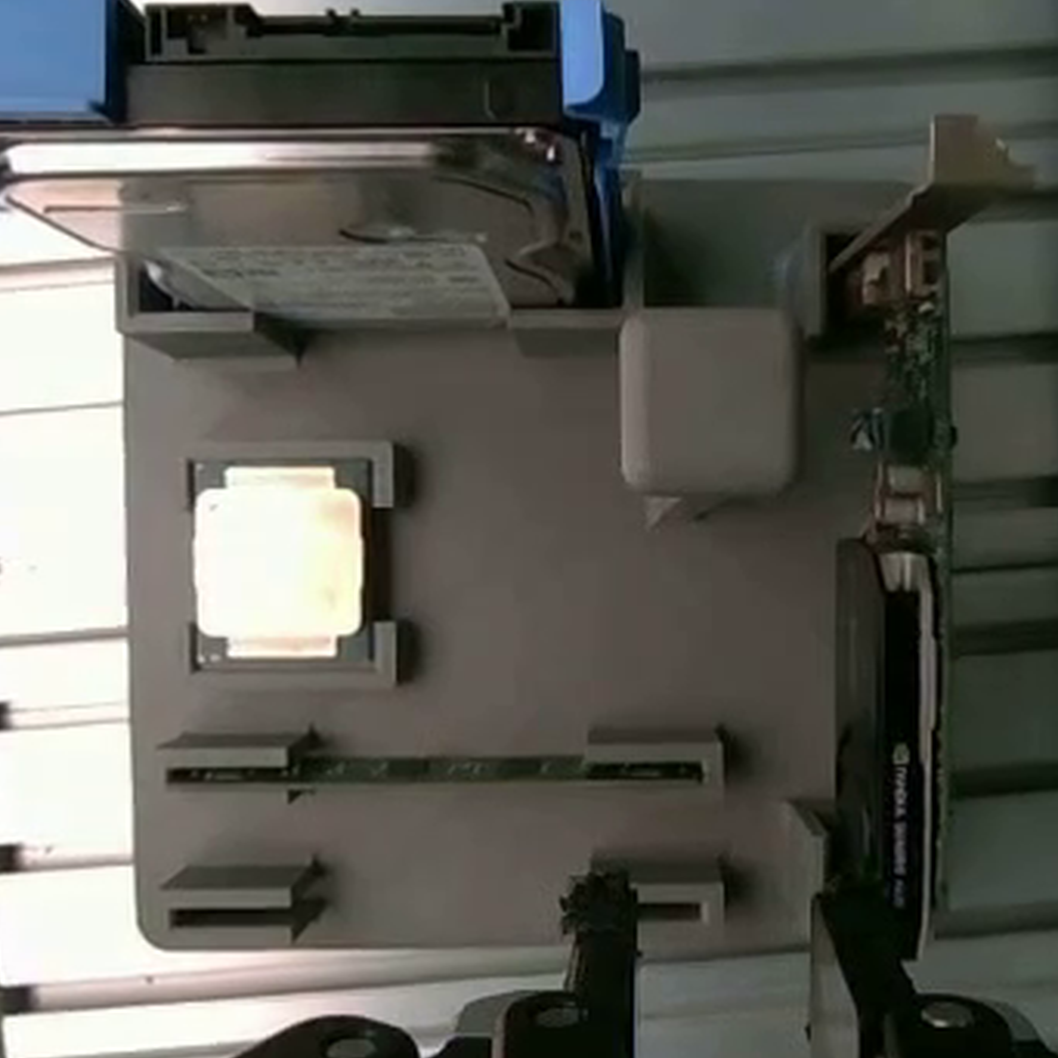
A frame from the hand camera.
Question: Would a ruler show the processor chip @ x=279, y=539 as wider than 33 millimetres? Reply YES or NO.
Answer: YES

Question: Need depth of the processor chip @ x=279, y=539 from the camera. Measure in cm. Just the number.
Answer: 31.3

